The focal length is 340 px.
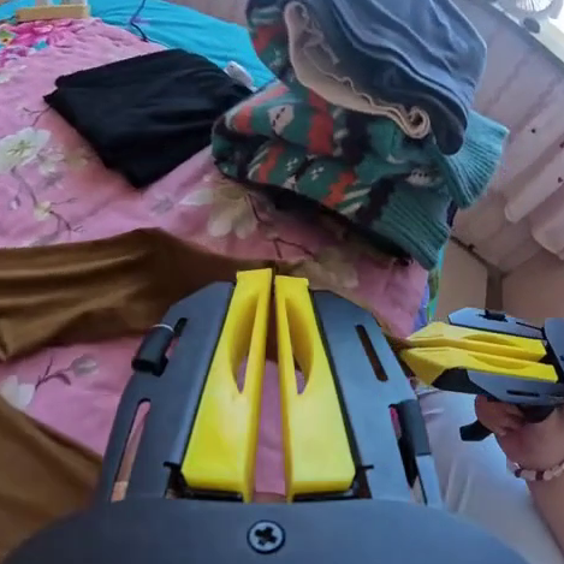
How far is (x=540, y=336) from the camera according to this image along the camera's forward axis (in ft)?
0.661

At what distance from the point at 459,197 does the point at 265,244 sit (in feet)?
0.732

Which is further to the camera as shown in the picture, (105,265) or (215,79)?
(215,79)

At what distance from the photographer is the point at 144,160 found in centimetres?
38.5

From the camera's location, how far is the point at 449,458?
0.332 metres

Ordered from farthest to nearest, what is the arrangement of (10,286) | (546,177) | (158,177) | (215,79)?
(546,177) → (215,79) → (158,177) → (10,286)

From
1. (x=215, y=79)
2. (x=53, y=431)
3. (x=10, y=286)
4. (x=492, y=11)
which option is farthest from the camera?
(x=492, y=11)

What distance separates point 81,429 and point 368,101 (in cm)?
37.6

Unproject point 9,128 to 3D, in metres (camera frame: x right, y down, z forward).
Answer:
(-0.387, -0.215, 0.355)

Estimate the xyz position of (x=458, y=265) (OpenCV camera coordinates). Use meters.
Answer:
(0.817, -0.074, 1.442)

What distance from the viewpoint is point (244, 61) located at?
57.5 centimetres

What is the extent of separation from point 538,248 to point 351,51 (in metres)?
1.534

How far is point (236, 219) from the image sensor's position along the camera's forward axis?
397 millimetres

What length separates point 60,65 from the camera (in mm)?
453

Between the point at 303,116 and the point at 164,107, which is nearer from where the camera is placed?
the point at 303,116

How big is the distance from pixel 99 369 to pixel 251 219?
0.240 meters

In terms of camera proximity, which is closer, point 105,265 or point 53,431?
point 53,431

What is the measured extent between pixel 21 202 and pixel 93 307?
0.180 m

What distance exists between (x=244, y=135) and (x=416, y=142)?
20.7 centimetres

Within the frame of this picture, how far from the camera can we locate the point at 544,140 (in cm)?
90.2

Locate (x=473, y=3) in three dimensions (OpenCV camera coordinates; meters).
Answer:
(0.612, -0.879, 0.746)

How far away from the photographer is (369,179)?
305mm

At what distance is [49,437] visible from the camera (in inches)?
8.80
